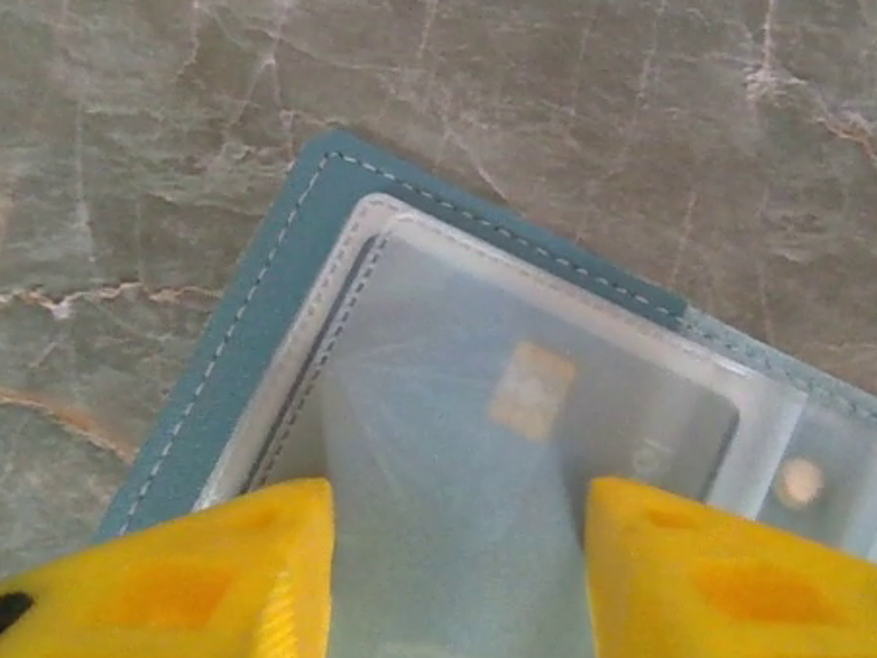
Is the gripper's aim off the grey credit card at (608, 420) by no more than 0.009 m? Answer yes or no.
no
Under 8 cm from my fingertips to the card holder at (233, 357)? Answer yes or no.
yes
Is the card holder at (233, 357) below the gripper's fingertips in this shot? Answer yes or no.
No.
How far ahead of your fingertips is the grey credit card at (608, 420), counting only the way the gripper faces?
About 14 mm along the axis.
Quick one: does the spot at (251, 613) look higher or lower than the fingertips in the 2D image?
In the 2D image, the spot at (251, 613) appears lower than the fingertips.
